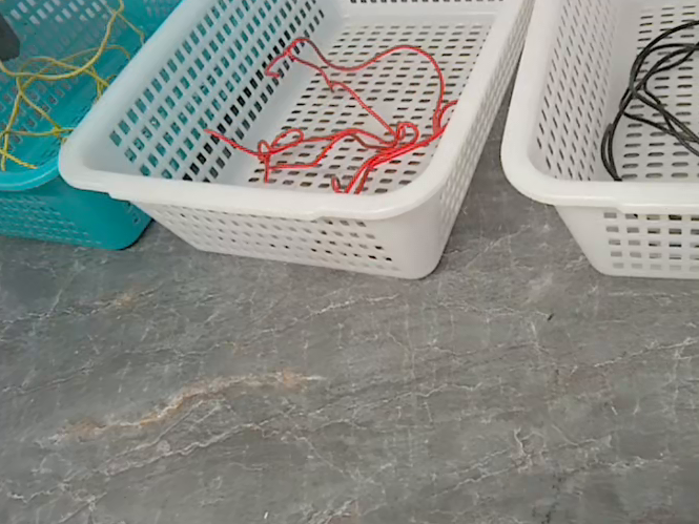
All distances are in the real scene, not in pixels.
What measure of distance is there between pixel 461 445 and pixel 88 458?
0.236 metres

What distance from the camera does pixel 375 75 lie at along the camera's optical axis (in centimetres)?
60.4

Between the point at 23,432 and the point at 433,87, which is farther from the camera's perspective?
the point at 433,87

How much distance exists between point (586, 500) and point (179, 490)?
230 millimetres

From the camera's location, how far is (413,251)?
0.416 metres

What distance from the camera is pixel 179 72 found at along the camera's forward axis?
0.542m

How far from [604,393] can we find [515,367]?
53mm

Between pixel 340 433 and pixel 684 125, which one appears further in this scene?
pixel 684 125

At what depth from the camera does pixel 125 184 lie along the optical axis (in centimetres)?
43.4

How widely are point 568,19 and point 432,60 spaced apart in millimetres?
177

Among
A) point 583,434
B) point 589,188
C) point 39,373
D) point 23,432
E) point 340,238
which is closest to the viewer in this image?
point 589,188

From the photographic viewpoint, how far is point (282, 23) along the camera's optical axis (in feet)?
2.054

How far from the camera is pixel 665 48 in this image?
49.9 cm

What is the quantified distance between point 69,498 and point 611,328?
1.094 feet

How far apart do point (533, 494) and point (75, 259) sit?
41.1cm

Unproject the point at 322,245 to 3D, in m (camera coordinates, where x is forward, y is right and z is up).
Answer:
(0.439, -0.013, 0.010)

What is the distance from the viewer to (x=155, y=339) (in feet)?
1.669

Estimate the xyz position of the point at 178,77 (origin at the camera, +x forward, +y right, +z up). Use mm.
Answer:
(542, -119, 126)

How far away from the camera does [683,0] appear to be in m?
0.531

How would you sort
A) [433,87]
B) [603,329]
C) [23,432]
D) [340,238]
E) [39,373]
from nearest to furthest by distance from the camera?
1. [603,329]
2. [340,238]
3. [23,432]
4. [39,373]
5. [433,87]

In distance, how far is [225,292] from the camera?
1.688 feet

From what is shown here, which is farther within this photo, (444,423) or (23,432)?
(23,432)

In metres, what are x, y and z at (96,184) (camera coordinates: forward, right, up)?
(0.446, -0.144, 0.043)
